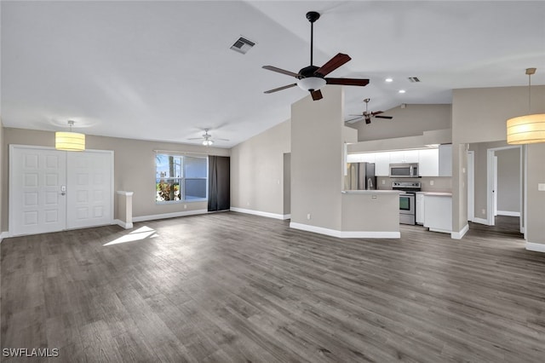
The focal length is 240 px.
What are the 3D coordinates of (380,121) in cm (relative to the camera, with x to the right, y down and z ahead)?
(339, -189, 762)

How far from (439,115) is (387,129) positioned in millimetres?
1340

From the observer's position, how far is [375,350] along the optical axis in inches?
75.7

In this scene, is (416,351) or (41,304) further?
(41,304)

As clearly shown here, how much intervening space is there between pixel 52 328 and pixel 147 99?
4006mm

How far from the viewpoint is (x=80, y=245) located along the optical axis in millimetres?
4895

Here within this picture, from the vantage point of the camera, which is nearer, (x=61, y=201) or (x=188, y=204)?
(x=61, y=201)

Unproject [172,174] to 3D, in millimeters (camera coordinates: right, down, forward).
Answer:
(-3529, -255, 8539)

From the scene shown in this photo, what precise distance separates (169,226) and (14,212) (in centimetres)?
332

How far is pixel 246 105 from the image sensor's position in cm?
586

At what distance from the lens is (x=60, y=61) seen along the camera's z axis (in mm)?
3391

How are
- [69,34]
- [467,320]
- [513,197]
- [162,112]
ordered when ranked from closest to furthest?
[467,320], [69,34], [162,112], [513,197]

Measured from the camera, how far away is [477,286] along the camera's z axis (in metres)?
3.01

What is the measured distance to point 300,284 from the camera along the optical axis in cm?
311

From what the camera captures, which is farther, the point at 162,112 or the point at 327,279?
the point at 162,112

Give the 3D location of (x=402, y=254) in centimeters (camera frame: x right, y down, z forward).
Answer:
(228, 128, 425)

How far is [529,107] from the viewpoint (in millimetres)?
4535

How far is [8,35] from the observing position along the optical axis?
2.80 meters

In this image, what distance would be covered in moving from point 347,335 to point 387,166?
20.6ft

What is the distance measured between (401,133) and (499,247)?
3.72m

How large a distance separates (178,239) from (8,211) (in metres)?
4.00

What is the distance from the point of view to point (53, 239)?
545 cm

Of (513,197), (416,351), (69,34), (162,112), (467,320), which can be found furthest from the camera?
(513,197)
